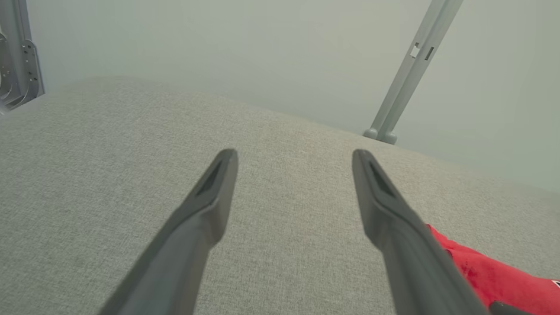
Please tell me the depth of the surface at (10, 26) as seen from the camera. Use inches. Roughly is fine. Around 25 inches.
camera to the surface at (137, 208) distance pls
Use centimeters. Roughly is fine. Depth: 26 centimeters.
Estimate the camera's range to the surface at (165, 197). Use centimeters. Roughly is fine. The depth is 28 centimeters.
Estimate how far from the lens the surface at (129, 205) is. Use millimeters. Maybe 260 millimeters.
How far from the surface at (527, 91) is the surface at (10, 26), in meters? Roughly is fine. About 1.29 meters.
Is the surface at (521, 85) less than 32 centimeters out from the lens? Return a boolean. False
